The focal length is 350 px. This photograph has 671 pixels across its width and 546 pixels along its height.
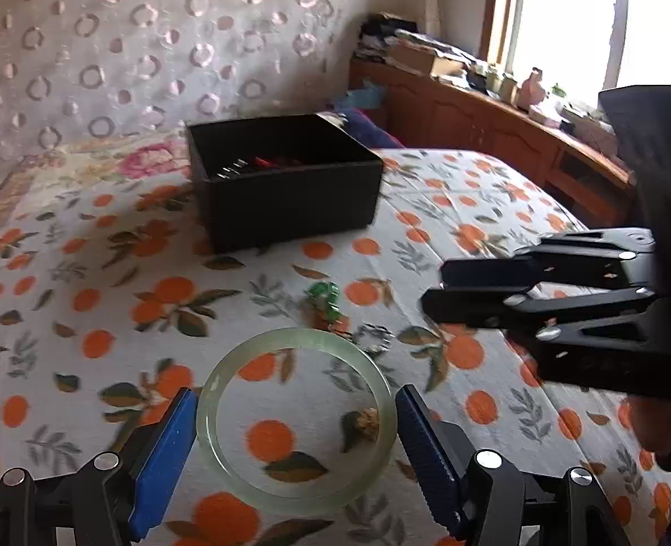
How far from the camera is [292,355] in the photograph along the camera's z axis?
0.572 feet

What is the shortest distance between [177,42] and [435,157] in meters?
1.836

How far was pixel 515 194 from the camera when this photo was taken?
387mm

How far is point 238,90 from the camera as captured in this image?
1838 millimetres

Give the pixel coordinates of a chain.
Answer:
[327, 300]

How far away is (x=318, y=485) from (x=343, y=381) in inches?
2.17

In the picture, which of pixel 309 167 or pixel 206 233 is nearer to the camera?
pixel 309 167

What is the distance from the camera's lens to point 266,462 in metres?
0.130

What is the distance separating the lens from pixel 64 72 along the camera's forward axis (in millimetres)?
1198

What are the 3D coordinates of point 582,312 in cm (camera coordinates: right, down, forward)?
(9.8, 1.2, 11.0)

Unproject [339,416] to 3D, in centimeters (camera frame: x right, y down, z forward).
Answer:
(0.3, 6.7, 15.2)

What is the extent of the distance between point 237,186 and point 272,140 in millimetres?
132

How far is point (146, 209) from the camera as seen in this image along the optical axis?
0.262 m

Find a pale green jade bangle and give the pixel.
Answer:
[296,421]

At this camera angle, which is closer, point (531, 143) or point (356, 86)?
point (531, 143)

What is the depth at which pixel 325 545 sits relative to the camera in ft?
0.346

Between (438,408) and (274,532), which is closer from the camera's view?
(274,532)

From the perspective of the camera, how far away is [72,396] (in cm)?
13.1

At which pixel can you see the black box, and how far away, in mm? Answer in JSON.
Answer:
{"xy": [285, 180], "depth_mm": 210}

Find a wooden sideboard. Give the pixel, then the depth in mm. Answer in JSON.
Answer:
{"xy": [495, 118], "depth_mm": 1295}

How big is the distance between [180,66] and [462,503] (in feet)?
7.037
